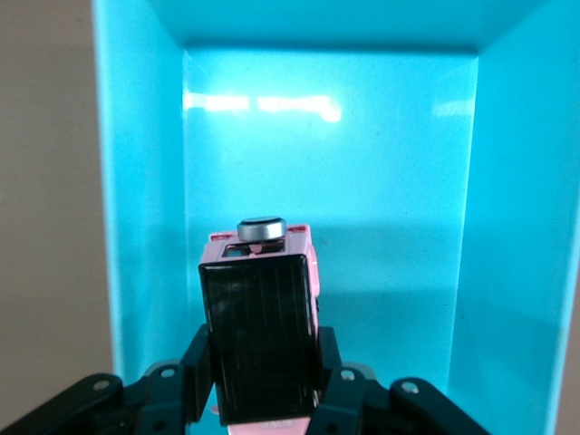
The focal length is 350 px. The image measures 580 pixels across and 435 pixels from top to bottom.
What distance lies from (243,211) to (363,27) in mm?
153

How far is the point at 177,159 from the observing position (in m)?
0.250

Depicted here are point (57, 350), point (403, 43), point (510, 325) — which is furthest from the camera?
point (57, 350)

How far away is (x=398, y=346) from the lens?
0.291m

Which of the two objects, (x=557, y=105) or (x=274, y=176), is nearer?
(x=557, y=105)

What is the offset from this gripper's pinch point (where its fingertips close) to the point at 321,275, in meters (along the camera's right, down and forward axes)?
(0.034, -0.014, 0.118)

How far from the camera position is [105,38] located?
16.0cm

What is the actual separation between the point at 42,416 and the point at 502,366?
0.245 metres

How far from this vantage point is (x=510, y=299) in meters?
0.218

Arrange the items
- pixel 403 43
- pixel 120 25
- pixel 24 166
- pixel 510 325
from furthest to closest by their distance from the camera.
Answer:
pixel 24 166 → pixel 403 43 → pixel 510 325 → pixel 120 25

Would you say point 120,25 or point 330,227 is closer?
point 120,25

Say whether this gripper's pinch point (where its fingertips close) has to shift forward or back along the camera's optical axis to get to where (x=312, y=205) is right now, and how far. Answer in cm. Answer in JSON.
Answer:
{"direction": "forward", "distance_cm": 10.9}

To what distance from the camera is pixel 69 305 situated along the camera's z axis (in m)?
0.283

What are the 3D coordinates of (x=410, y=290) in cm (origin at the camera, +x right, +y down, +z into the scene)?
(9.6, 5.8, 28.5)

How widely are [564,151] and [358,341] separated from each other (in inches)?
7.68

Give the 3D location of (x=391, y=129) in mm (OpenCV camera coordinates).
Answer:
(75, -68, 265)

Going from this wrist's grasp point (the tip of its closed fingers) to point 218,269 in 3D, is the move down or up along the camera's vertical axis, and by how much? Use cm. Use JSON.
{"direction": "up", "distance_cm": 4.0}

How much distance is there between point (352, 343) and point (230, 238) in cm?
17.8

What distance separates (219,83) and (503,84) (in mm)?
195

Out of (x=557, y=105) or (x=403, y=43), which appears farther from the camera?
(x=403, y=43)

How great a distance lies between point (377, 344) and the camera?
0.291m

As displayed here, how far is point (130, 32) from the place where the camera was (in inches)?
7.08

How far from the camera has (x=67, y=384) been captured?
293 millimetres

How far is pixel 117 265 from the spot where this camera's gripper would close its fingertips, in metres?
0.087

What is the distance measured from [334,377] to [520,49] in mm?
223

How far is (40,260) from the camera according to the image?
0.910ft

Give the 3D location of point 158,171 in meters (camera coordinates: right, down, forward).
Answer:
(-0.084, -0.030, 0.219)
